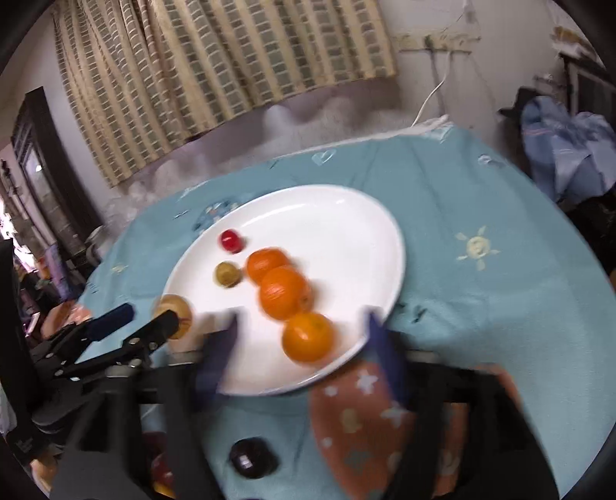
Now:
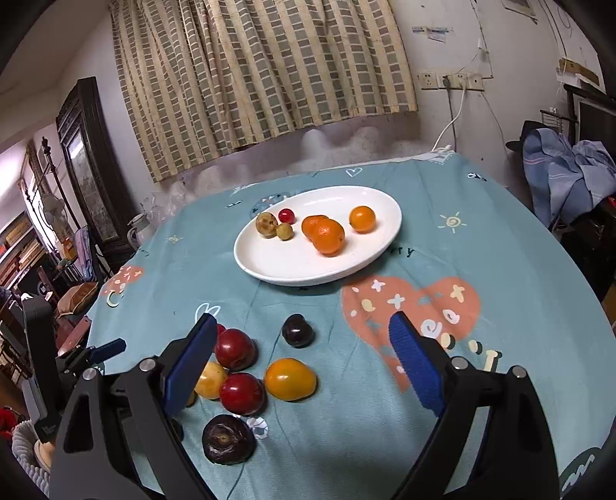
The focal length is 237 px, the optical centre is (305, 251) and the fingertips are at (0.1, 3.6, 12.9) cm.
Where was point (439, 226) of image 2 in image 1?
[458, 257]
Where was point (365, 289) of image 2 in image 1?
[346, 389]
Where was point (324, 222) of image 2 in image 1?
[275, 274]
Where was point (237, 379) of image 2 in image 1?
out of view
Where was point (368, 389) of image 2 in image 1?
out of view
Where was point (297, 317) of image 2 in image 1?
[249, 444]
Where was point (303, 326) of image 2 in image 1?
[258, 456]
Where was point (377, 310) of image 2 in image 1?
[364, 431]
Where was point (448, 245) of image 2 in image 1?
[477, 294]
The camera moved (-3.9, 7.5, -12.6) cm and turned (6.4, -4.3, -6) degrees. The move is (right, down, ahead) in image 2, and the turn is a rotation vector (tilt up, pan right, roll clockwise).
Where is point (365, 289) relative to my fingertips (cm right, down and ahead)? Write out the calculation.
In image 1: (346, 389)
Lens distortion: too large to triangulate
Depth ≈ 26.0 cm
Right of the camera ≈ 6.8 cm
Down from the camera ≈ 4.3 cm
From the fingertips = (right, down, depth) − fingertips = (6.8, 4.3, 26.0) − (0.1, 3.6, 12.9) = (6.7, 0.7, 13.1) cm
Between the fingers? no
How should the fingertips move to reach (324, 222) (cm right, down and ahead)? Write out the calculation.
In image 1: (275, 274)
Lens distortion: small
Without the rotation = (275, 274) rotated by (-6.4, 4.3, 6) degrees = (289, 298)
Parallax in y = 298 − 222 = 76 px
Pixels from centre = 298 − 251 = 47 px
Depth = (focal length × move down − pixels from centre × move ahead) / parallax = (237 × 7.5 − 47 × (-12.6)) / 76 = (1777.5 − (-592.2)) / 76 = 2369.7 / 76 = 31.2 cm
Right of the camera = (x − centre x) × depth / focal length = (324 − 305) × 31.2 / 237 = 2.5 cm
Down from the camera = (y − centre y) × depth / focal length = (222 − 251) × 31.2 / 237 = -3.8 cm
From the fingertips = (right, down, depth) − fingertips = (2.5, -3.8, 31.2) − (0.1, 3.6, 12.9) = (2.4, -7.4, 18.3) cm
Between the fingers? no
